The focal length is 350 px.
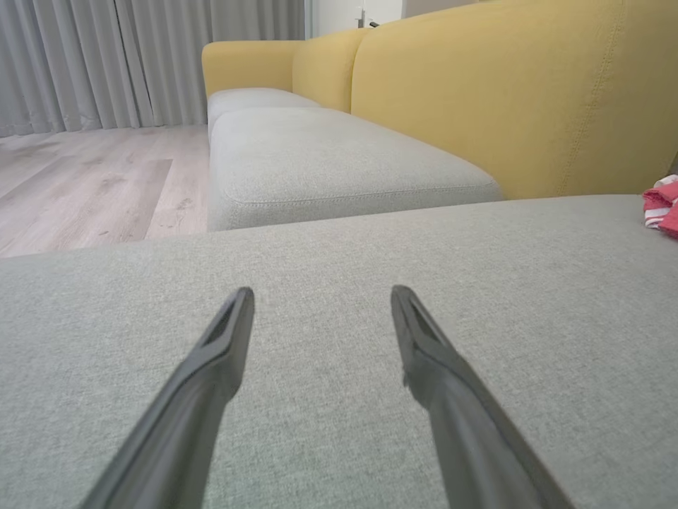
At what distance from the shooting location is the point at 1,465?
0.126 meters

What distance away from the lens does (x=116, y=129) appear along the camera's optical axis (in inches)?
117.70

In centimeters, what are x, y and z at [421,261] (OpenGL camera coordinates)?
(6.5, -0.5, -28.0)

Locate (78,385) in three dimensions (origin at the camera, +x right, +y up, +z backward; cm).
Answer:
(-13.3, -6.7, -16.3)

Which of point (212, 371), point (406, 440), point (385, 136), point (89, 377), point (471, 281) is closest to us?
point (212, 371)

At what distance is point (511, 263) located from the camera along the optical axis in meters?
0.280

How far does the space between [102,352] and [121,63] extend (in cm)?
356.0

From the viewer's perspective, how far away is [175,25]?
2.838 metres

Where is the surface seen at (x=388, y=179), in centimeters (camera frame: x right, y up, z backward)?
(8.6, 13.0, -61.3)

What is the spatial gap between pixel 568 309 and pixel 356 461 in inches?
6.91

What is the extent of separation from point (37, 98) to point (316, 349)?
3836 millimetres

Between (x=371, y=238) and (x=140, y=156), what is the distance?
2.274 metres

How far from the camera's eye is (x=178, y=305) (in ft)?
0.732

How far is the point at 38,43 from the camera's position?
8.476 ft

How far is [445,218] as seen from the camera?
0.381 metres

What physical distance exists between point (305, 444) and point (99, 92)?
370.8 cm

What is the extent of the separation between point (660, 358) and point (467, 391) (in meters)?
0.206

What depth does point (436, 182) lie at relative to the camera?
2.077ft

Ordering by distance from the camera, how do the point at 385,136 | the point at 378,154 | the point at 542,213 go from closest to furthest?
the point at 542,213 → the point at 378,154 → the point at 385,136

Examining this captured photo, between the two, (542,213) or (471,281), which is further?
(542,213)

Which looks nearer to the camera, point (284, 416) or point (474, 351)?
point (284, 416)

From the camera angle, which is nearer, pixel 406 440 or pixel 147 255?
pixel 406 440

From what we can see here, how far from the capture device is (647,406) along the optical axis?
0.167 meters
